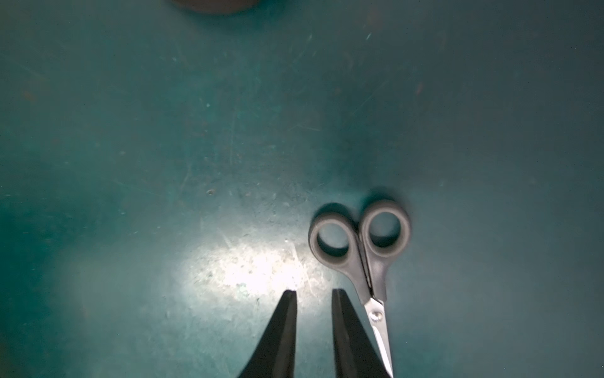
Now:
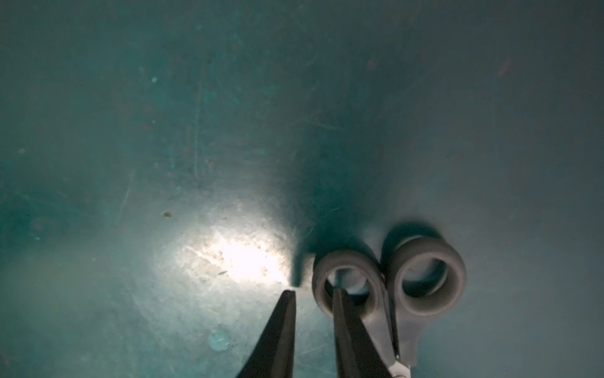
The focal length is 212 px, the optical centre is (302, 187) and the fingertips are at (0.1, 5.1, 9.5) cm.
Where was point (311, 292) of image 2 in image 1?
[308, 246]
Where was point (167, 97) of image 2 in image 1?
[215, 115]
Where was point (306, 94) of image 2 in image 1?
[300, 110]
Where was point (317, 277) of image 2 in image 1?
[311, 230]
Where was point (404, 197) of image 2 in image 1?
[369, 174]
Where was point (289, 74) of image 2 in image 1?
[289, 98]
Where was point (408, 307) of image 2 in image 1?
[375, 251]
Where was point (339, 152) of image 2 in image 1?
[322, 145]
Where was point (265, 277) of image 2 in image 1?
[277, 236]
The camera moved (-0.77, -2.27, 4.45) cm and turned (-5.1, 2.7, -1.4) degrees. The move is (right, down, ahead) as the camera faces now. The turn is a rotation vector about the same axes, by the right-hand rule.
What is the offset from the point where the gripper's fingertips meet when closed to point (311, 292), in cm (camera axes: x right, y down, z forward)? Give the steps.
Match in image 1: (308, 246)
Lens distortion: small
Corrected for the turn = (308, 246) rotated by (5.1, -2.7, 1.4) degrees = (297, 226)
Disparity in y = 226 - 292 = -66 px
Pixels from centre = 226 - 187 = 39 px
Depth = (focal length × move down - pixels from centre × move ahead) / disparity = (212 × (-2.27) - 39 × 4.45) / (-66) = (-481.24 - 173.55) / (-66) = -654.79 / (-66) = 9.9 cm
Right of the camera ≈ 0.4 cm
Down from the camera ≈ 4.6 cm
Offset = (right, down, depth) - fingertips = (0.4, 4.6, 9.9) - (0.1, 5.1, 9.5) = (0.3, -0.5, 0.4) cm
Between the fingers? maybe
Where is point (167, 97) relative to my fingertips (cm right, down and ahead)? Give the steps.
Match in image 1: (215, 115)
Lens distortion: small
Corrected for the turn = (215, 115) rotated by (5.1, -2.7, 1.4) degrees = (202, 89)
Disparity in x = 202 - 167 = 35 px
Pixels from centre = 202 - 302 = -100 px
Depth = (focal length × move right - pixels from centre × move ahead) / disparity = (212 × (-0.77) - (-100) × 4.45) / 35 = (-163.24 - (-445)) / 35 = 281.76 / 35 = 8.1 cm
Right of the camera ≈ -5.1 cm
Down from the camera ≈ -3.2 cm
Offset = (right, down, depth) - fingertips = (-5.1, -3.2, 8.1) - (0.1, 5.1, 9.5) = (-5.2, -8.3, -1.4) cm
Between the fingers? no
